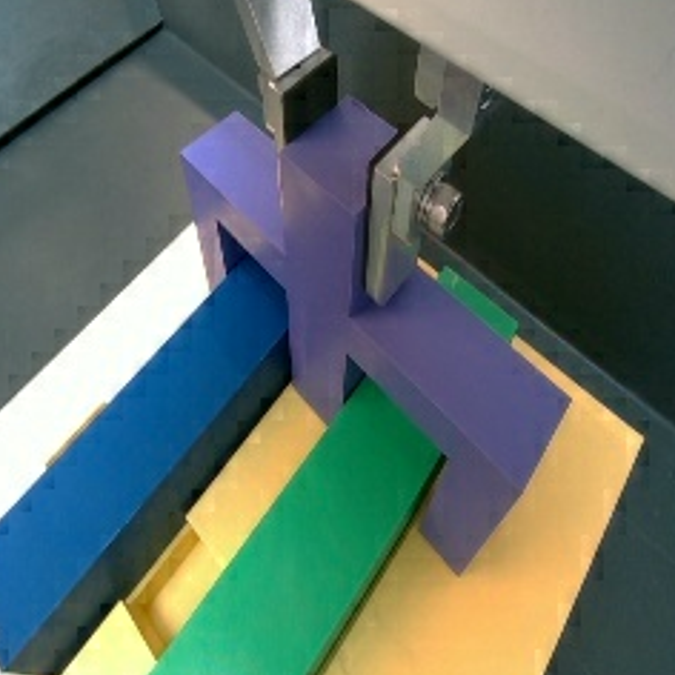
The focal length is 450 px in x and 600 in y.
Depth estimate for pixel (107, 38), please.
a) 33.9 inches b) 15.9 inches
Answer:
b) 15.9 inches
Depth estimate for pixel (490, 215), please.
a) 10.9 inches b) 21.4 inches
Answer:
a) 10.9 inches
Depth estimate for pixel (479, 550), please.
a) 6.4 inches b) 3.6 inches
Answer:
a) 6.4 inches
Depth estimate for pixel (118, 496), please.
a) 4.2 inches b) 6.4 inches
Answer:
b) 6.4 inches
